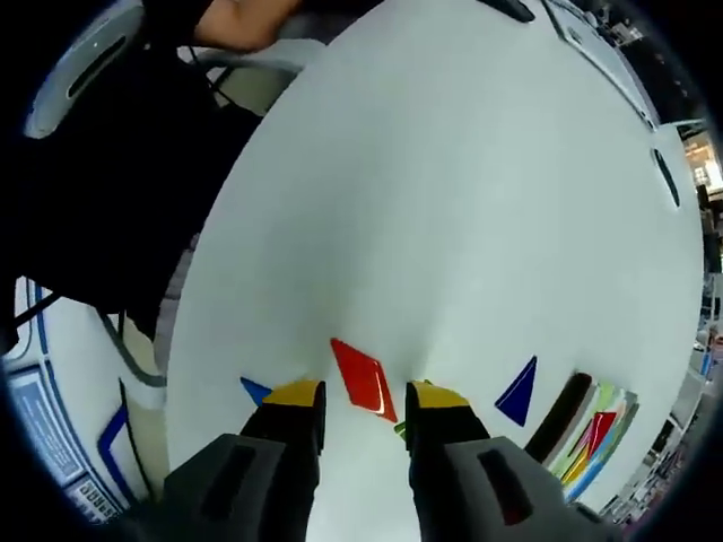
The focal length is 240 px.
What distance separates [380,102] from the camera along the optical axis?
0.404 feet

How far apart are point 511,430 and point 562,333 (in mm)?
79

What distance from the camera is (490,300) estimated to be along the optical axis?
12.2 cm

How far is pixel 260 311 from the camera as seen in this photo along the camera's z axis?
0.413ft

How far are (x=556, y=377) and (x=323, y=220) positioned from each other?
0.635ft

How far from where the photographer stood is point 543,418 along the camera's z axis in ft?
0.394

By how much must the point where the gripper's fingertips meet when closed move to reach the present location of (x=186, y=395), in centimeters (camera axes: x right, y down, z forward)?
(-14.9, 4.1, 0.1)

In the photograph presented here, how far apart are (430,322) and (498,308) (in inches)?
1.67

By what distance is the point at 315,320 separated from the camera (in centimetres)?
12.5

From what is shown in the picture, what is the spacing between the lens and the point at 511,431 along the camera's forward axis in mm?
121

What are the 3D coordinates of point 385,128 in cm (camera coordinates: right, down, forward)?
(1.3, -8.6, 12.3)

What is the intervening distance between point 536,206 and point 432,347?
111 mm

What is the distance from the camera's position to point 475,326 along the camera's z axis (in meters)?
0.122

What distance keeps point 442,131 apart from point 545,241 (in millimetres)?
95

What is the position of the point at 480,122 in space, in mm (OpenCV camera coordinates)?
(77, -99, 121)

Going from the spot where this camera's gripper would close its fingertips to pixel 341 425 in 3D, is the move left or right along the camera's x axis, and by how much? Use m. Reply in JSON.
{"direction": "left", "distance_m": 0.025}

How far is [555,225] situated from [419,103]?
12.0 centimetres

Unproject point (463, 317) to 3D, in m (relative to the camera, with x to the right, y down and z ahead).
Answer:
(0.055, 0.025, 0.123)

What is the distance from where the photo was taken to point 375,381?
0.124 m

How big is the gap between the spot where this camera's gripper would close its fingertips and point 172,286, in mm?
230

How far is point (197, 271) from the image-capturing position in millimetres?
127

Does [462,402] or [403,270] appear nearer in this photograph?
[462,402]

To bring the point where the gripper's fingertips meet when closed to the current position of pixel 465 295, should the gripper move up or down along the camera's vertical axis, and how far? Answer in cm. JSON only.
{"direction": "up", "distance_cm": 4.3}

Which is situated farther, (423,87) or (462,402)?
(423,87)
